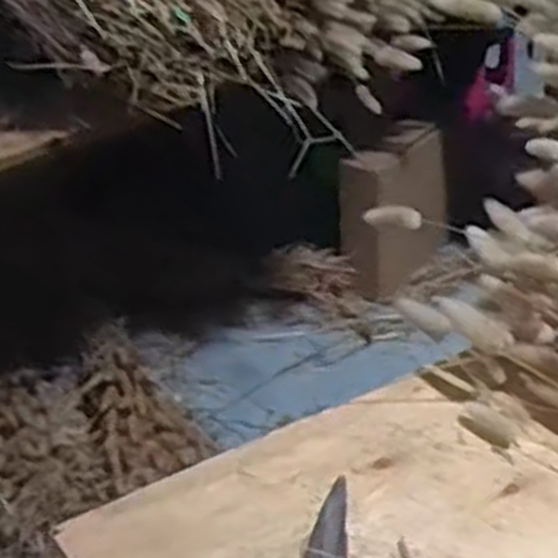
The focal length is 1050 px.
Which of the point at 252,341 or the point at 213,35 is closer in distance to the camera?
the point at 213,35

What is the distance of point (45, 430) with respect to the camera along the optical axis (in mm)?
1471

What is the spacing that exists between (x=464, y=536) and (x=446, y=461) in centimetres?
8.0

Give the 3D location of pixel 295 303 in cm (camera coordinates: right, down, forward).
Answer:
(3.2, 4.9, 203.4)

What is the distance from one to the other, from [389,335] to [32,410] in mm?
621

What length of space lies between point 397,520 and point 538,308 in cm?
22.9

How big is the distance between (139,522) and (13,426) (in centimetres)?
85.9

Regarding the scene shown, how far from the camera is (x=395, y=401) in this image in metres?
0.79

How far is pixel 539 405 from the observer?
0.78m

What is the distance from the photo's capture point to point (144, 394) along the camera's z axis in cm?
157.8

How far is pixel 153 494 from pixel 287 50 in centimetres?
81.7

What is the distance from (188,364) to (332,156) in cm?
46.2

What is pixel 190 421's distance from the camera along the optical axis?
1.64 meters

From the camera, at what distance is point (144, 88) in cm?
128.5

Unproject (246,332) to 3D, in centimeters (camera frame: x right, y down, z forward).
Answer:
(-5.8, 10.1, 196.9)

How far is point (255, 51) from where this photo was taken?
1339mm

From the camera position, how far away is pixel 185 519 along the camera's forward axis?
68.7cm

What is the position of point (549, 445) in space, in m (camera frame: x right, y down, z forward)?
(0.195, 0.119, 0.735)

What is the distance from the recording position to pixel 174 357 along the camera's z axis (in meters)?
1.90
